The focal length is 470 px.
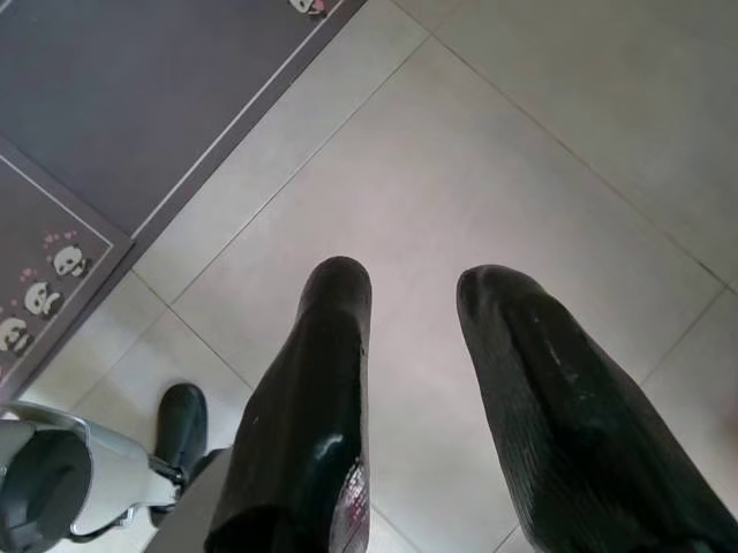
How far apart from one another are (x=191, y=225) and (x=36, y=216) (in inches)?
9.19

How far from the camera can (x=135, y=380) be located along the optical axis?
0.667 m

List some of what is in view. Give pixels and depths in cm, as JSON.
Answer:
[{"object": "floor", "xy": [554, 173], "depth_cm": 69.4}]

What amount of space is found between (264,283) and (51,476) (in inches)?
15.56

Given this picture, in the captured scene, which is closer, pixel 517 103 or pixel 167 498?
pixel 167 498

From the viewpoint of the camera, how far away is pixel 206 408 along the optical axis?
66.1 cm

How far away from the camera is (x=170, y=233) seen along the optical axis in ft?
2.258

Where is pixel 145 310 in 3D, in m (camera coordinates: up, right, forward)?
(-0.062, -0.324, 0.676)

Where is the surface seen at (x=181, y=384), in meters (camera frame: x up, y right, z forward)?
(-0.166, -0.266, 0.662)

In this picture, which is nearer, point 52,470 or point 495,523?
point 52,470

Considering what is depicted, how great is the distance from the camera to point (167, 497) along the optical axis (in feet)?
1.659

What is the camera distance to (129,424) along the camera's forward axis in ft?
2.170

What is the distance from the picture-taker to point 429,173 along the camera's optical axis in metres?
0.691

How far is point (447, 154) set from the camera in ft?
2.276

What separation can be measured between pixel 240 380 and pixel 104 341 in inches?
8.21

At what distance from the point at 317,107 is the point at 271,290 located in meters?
0.287

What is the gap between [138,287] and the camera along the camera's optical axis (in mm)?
680

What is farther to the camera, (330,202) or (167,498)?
(330,202)
